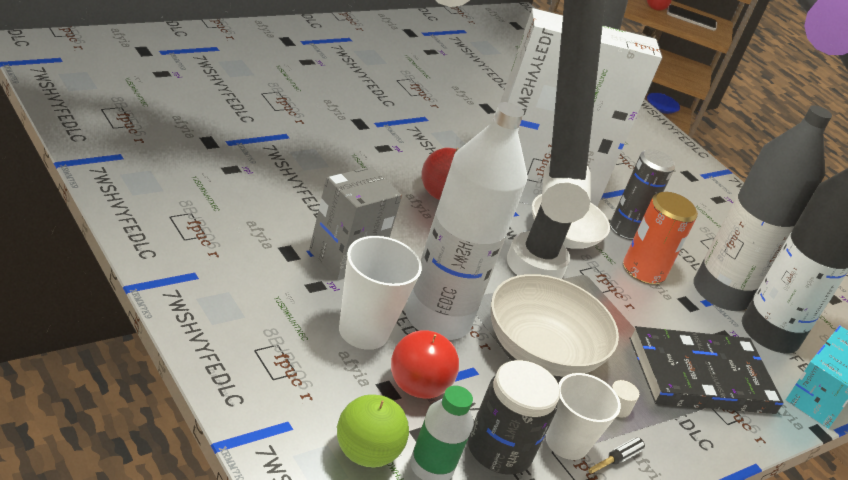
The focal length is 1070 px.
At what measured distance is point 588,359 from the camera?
52.78 inches

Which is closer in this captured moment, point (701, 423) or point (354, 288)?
point (354, 288)

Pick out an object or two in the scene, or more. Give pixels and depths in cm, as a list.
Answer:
- bottle (764, 213): 142.9 cm

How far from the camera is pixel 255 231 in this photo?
4.586 feet

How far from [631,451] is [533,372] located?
0.579ft

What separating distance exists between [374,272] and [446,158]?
11.56 inches

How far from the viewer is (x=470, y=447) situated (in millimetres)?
1181

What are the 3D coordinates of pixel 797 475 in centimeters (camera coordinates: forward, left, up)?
(236.5, -82.7, -52.1)

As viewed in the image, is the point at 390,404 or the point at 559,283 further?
the point at 559,283

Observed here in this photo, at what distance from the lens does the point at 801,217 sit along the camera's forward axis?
4.606 feet

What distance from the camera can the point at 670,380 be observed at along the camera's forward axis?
133.6 centimetres

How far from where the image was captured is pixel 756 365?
1404mm

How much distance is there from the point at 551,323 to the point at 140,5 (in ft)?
2.819

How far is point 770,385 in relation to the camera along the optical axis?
4.523 feet

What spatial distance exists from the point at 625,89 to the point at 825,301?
39.3cm

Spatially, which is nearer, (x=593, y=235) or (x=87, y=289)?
(x=593, y=235)

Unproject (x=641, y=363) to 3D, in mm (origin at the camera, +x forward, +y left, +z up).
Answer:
(1379, -281, -159)

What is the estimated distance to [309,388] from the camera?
3.947ft
